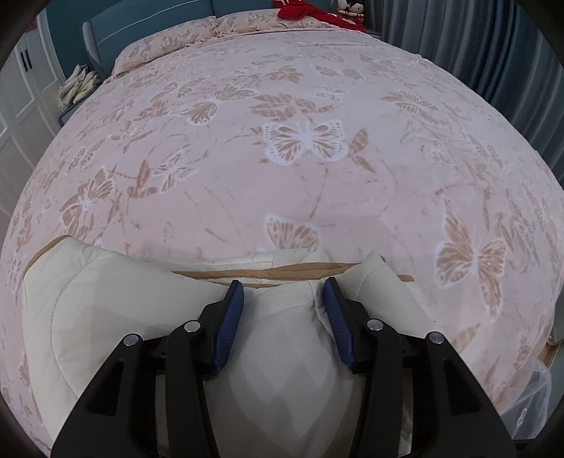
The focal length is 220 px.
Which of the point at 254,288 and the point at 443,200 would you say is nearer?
the point at 254,288

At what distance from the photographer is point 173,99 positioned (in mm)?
370

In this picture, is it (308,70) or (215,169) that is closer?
(215,169)

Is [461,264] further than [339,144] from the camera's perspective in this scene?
No

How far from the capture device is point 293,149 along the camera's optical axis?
242mm

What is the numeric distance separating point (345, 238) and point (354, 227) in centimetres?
1.5

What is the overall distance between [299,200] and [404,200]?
0.110 meters

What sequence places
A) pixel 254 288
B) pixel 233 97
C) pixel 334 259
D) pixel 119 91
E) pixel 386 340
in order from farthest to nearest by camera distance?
pixel 119 91
pixel 233 97
pixel 334 259
pixel 254 288
pixel 386 340

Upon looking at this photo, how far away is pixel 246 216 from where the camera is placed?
197 millimetres

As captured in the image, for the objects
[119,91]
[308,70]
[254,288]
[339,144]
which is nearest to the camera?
[254,288]

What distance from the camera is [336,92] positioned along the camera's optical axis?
329 mm

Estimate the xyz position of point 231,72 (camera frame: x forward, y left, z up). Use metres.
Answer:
(0.421, 0.123, 0.382)

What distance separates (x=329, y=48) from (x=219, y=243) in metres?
0.800

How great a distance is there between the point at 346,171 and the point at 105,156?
408 mm

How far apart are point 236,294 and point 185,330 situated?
0.138 ft

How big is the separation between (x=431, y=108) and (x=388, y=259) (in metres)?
0.385

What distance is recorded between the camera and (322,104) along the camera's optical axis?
0.303 m

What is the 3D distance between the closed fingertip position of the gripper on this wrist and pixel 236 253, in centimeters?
6.3

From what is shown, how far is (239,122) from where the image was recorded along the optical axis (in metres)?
0.282

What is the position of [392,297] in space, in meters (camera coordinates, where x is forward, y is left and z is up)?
(0.107, -0.062, -0.039)

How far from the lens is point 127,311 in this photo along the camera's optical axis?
11.9cm

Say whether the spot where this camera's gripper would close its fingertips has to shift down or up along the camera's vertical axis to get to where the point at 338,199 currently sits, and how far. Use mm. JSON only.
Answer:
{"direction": "up", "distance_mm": 62}

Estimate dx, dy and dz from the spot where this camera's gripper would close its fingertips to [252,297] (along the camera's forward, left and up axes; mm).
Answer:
(6, 19, -10)

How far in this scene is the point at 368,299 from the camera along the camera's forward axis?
0.370ft

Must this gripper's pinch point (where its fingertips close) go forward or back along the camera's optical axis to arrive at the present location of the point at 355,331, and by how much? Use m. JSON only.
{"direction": "back", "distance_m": 0.061}

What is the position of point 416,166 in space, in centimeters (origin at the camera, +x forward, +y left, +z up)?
(22.3, -16.7, 7.7)

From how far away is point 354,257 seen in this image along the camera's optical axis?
0.170 metres
